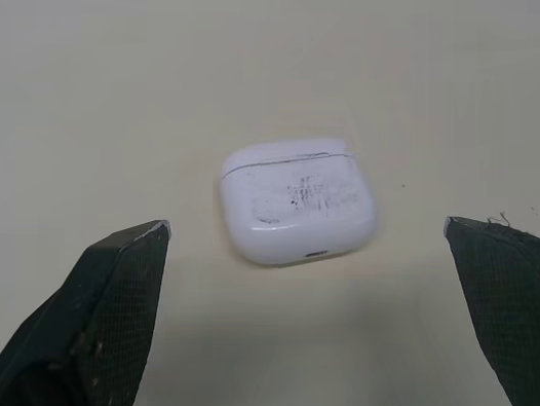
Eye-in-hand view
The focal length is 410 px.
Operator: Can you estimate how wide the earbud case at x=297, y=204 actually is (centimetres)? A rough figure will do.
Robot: 5 cm
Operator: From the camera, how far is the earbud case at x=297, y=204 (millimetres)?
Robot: 123 mm
